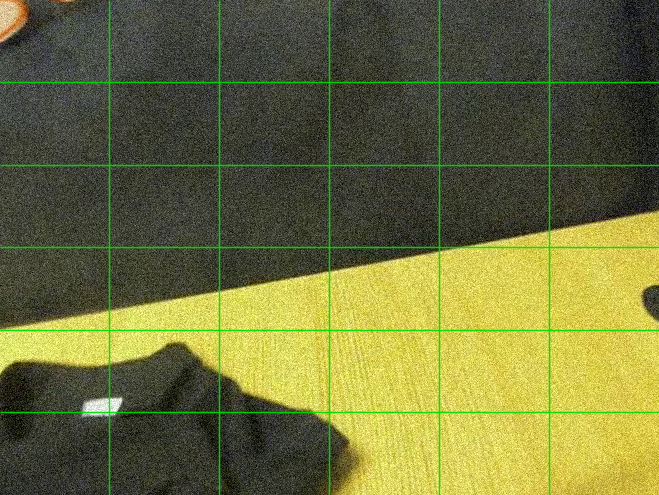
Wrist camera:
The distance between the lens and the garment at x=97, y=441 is 27 centimetres.
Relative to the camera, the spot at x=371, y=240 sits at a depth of 50 centimetres.
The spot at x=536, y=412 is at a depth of 28 centimetres.
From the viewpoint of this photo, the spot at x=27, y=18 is 37 centimetres away.
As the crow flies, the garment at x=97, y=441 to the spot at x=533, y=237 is 42 centimetres.
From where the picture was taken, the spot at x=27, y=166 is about 43 centimetres away.
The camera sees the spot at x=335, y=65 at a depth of 44 centimetres.
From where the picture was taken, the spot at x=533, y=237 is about 46 centimetres away.
